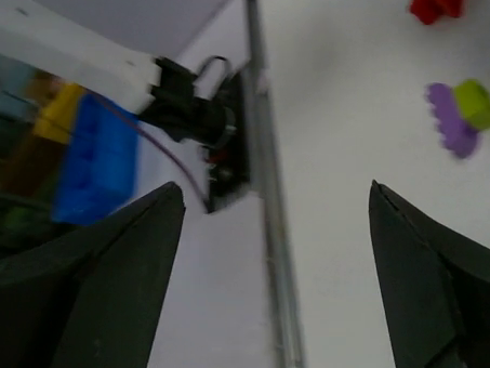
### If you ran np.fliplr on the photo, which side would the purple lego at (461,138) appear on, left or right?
left

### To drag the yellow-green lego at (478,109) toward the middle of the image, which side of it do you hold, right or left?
left

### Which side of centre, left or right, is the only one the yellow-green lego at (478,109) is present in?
right

